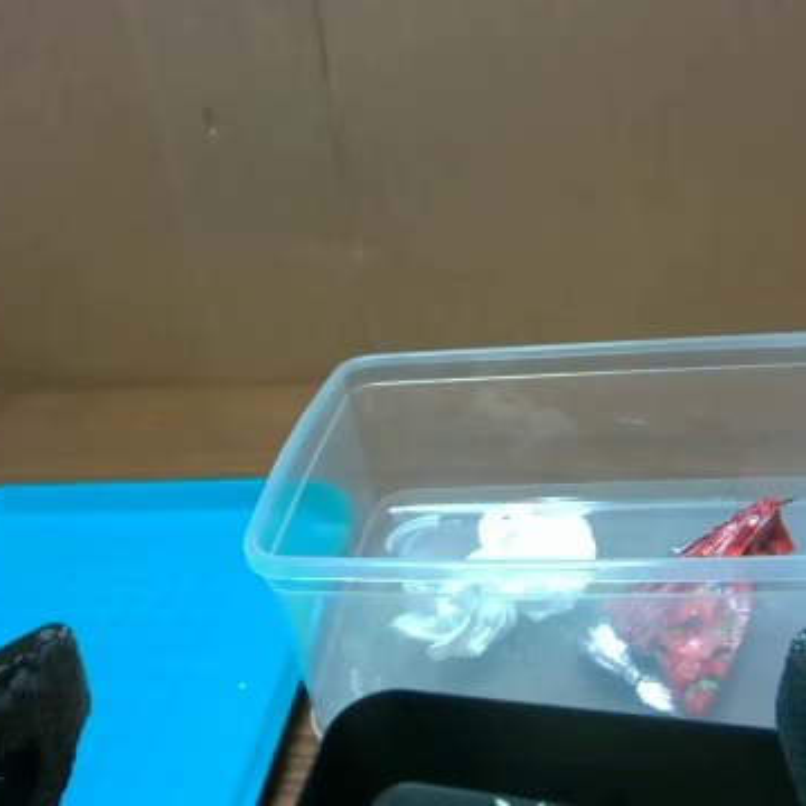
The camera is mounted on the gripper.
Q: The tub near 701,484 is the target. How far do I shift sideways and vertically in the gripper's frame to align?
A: The in-plane displacement from the gripper axis to the tub near 701,484 amounts to 15.7 cm to the right and 14.9 cm down.
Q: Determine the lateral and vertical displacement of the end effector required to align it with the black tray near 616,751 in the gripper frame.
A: Correction is 6.6 cm to the right and 14.7 cm down.
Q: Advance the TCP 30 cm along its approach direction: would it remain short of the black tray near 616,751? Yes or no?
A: no
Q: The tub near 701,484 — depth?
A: It's about 42.2 cm away.
